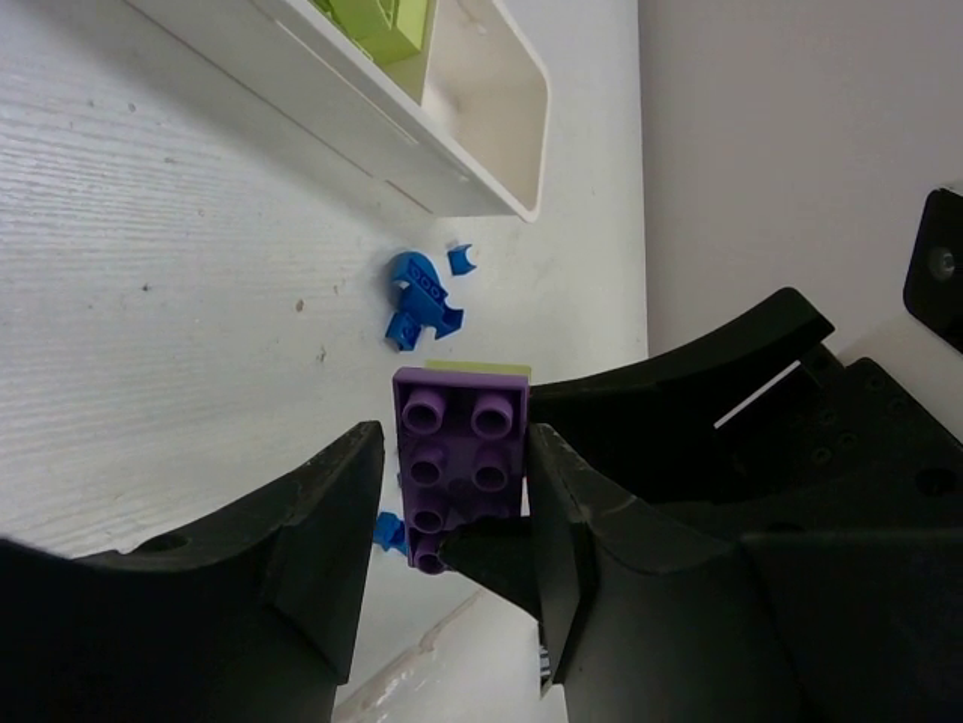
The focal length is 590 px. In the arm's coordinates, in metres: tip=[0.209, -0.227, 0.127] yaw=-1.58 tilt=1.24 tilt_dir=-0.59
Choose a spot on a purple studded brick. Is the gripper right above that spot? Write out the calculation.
Purple studded brick: at (461, 452)
Going straight down, the gripper lands at: (461, 434)
Gap right in the image ≈ -0.002 m
Gap up in the image ≈ -0.004 m
Image right, in the arm's axes = (cos(yaw), sin(yaw)) = (cos(-1.58), sin(-1.58)) = (-0.009, -1.000)
Image up, in the arm's axes = (-sin(yaw), cos(yaw)) = (1.000, -0.009)
Move = gap right × image right + gap up × image up = -0.002 × (-0.009, -1.000) + (-0.004) × (1.000, -0.009) = (-0.004, 0.002) m
Target = tip + move = (0.209, -0.227) + (-0.004, 0.002) = (0.205, -0.225) m
Distance to move = √((-0.004)² + 0.002²) = 0.004 m
Lined up (within 0.02 m)? 0.004 < 0.02, so yes
